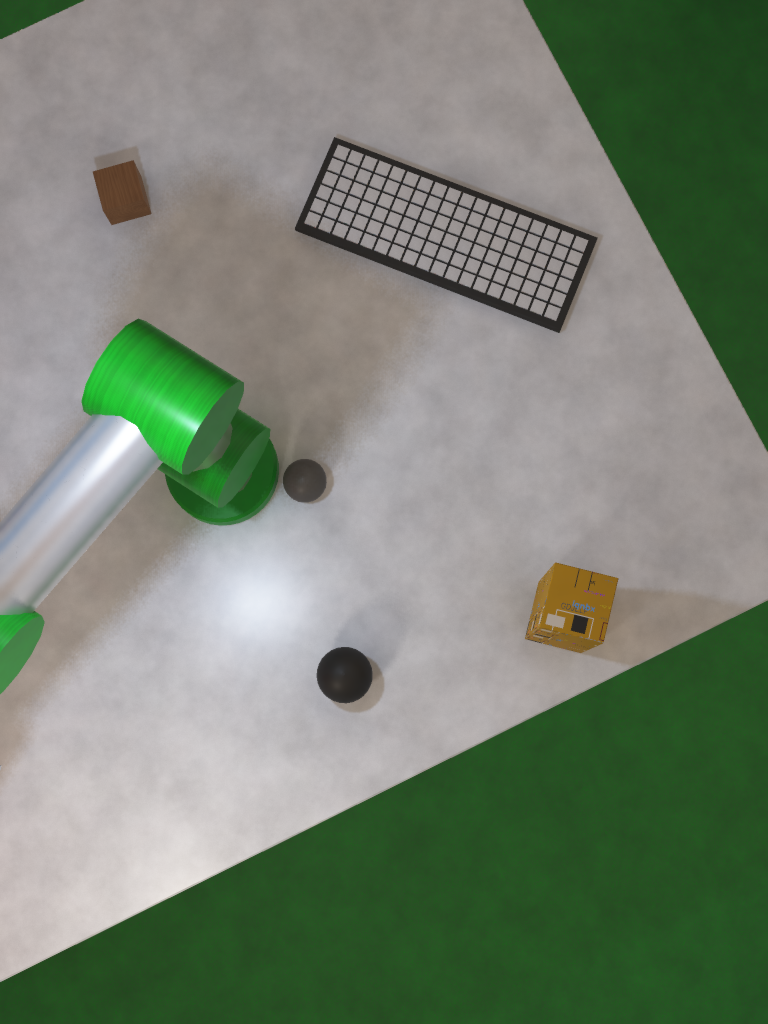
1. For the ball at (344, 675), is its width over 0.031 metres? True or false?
true
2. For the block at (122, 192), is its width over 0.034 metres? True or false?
true
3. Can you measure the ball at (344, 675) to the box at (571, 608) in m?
about 0.30 metres
